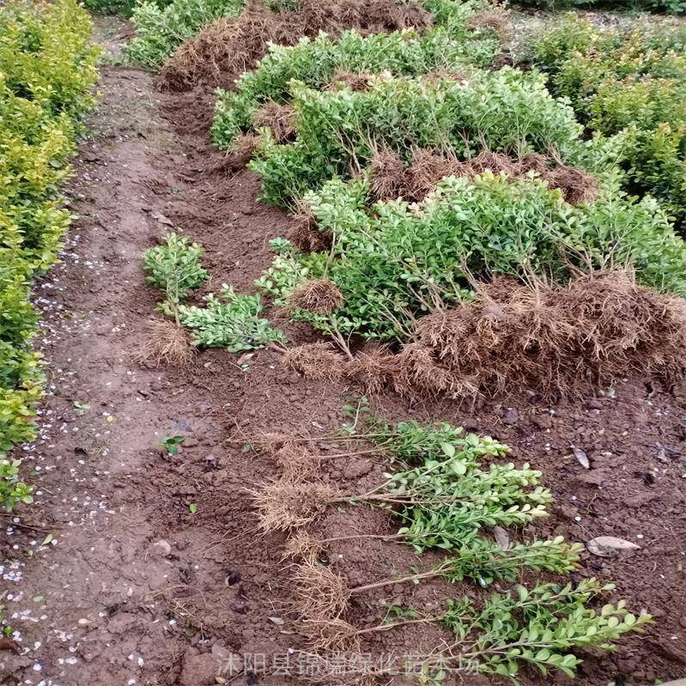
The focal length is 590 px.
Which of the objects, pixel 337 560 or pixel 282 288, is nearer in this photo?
pixel 337 560

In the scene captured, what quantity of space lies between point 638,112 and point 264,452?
4927mm

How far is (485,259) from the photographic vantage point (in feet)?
13.1

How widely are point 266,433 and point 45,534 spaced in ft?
4.04

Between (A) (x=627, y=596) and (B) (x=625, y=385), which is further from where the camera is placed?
(B) (x=625, y=385)

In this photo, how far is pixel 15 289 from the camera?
306cm

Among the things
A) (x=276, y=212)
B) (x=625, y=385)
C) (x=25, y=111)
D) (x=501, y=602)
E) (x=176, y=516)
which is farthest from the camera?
(x=276, y=212)

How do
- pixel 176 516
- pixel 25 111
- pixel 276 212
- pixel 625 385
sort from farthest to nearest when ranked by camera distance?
pixel 276 212 → pixel 25 111 → pixel 625 385 → pixel 176 516

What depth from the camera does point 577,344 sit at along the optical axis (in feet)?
12.1

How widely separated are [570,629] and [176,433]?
2.35 meters

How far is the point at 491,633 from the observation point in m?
2.48

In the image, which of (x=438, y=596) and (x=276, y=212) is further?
(x=276, y=212)

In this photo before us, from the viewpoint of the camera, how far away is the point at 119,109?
21.5 feet

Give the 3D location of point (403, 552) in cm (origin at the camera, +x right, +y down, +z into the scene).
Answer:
(29, 102, 289)

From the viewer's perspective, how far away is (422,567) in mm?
2824

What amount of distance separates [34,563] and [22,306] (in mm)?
1294

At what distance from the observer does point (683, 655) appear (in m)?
2.46

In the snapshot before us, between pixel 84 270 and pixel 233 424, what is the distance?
184 centimetres

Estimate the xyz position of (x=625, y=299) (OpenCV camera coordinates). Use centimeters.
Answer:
(175, -27, 366)

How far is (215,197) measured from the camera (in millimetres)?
5848

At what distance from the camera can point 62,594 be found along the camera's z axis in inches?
104

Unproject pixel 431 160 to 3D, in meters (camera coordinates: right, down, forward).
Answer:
(0.74, -1.52, 4.94)

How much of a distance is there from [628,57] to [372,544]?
22.1 ft
